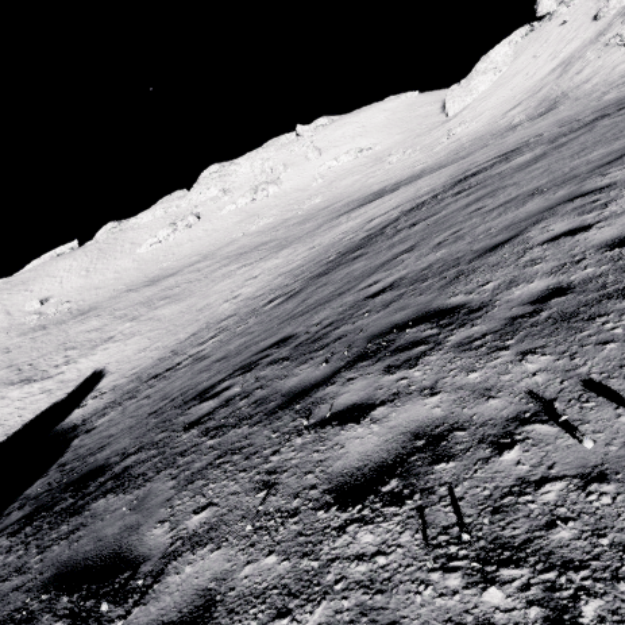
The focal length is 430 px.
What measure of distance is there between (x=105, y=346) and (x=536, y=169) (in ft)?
113

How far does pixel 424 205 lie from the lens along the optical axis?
19.3 meters

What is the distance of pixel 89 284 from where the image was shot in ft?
211

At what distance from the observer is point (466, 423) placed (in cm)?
308

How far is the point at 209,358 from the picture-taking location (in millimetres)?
14140

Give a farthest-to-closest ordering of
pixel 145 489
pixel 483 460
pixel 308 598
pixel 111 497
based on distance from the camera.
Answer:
pixel 111 497
pixel 145 489
pixel 483 460
pixel 308 598

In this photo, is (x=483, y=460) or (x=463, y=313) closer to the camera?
(x=483, y=460)

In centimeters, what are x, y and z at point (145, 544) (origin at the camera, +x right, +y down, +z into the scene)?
(-135, 184, 345)

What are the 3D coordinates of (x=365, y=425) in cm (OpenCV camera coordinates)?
(41, 91, 364)

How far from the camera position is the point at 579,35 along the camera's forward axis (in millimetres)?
52181

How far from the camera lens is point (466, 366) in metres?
3.80

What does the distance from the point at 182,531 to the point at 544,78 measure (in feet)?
206

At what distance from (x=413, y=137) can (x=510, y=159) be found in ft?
170

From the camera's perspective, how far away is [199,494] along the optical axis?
12.5 ft

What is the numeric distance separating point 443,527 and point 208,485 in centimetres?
228

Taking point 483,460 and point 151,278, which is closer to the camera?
point 483,460

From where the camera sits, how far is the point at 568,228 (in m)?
6.14

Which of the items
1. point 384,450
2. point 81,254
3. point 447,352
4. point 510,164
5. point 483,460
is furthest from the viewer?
point 81,254

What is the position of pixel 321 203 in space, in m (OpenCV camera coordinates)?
(1.07, -15.49, 60.13)

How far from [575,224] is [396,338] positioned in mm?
3123

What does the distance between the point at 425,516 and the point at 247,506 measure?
4.68 ft

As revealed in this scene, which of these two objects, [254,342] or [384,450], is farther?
[254,342]

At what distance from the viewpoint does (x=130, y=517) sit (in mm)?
4122
